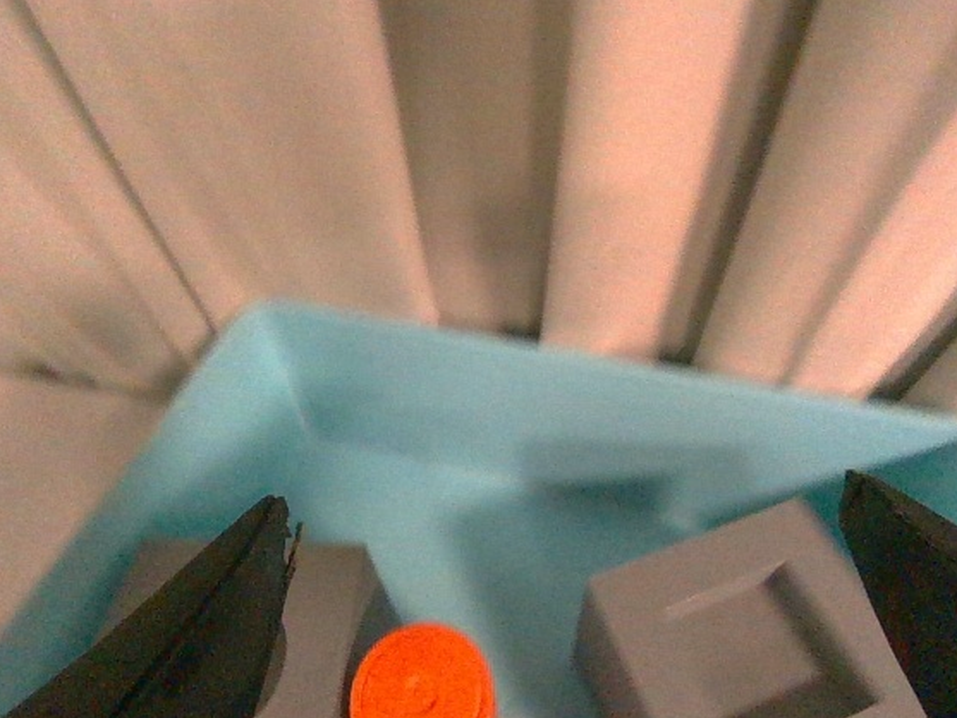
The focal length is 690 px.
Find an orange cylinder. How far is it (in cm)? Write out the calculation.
Pixel: (421, 691)
Edge pixels: (353, 687), (493, 687)
Span in the image = 493 - 353 = 140 px
Actual span ~ 4.5 cm
Distance from the camera = focal length * actual span / span in the image = 690 * 4.5 / 140 = 22.2 cm
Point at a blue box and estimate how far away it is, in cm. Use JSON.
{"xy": [502, 469], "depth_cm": 35.0}
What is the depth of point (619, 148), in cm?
20.2
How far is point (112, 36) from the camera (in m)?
0.218
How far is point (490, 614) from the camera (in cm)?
31.4
